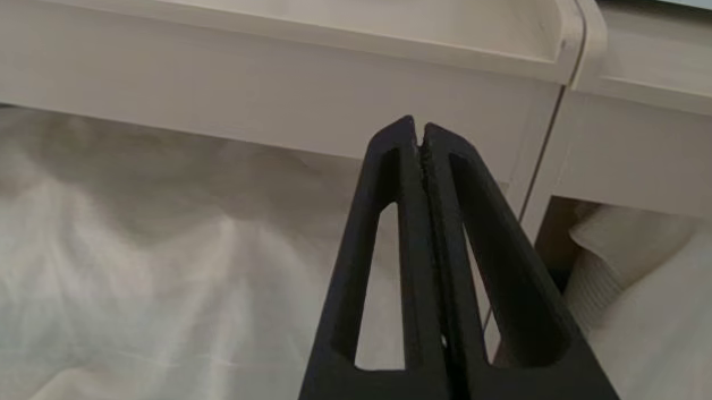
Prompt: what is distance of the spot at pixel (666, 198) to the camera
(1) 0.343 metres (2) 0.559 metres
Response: (2)

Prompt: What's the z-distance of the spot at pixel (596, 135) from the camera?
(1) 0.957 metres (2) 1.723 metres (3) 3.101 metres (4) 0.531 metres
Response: (4)

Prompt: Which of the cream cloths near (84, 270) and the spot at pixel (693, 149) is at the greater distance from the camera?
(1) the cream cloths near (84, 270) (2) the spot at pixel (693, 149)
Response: (1)

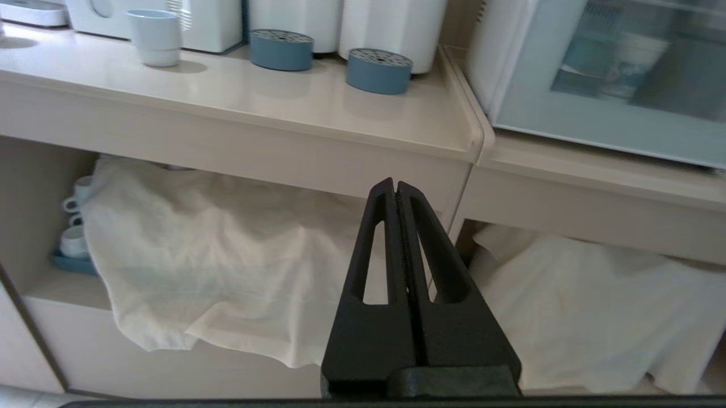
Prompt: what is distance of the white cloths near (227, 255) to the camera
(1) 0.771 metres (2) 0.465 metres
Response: (1)

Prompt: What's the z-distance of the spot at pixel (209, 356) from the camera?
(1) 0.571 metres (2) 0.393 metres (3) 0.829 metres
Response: (3)

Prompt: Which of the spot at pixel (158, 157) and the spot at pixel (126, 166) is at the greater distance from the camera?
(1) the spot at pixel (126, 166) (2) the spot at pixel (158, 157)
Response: (1)

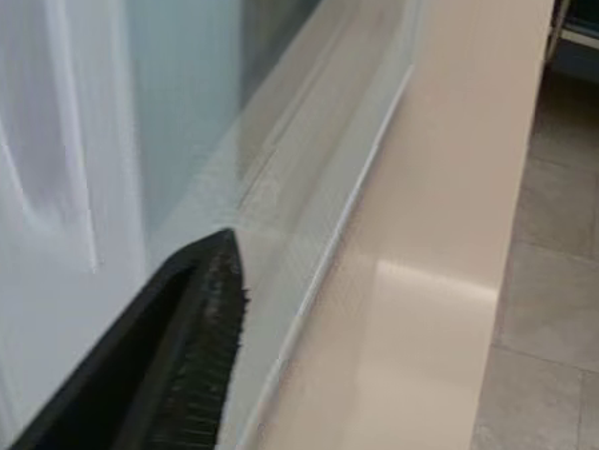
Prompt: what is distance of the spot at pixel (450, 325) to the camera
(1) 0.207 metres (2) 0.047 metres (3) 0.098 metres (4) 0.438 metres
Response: (4)

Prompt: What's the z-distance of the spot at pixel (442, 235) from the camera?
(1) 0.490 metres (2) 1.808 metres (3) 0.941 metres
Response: (1)

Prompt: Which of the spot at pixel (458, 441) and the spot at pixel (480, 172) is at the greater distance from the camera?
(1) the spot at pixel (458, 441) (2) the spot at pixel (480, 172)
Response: (2)

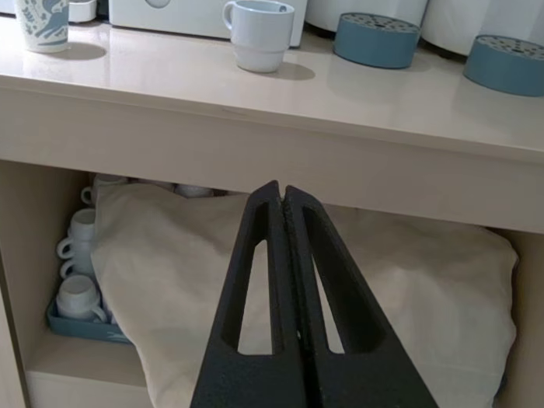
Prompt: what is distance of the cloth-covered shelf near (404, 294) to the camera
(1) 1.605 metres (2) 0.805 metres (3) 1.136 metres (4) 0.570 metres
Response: (2)

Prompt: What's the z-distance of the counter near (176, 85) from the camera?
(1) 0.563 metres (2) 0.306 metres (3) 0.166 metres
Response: (1)

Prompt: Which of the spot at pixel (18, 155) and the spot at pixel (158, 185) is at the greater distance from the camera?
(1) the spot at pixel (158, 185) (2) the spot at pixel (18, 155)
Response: (1)

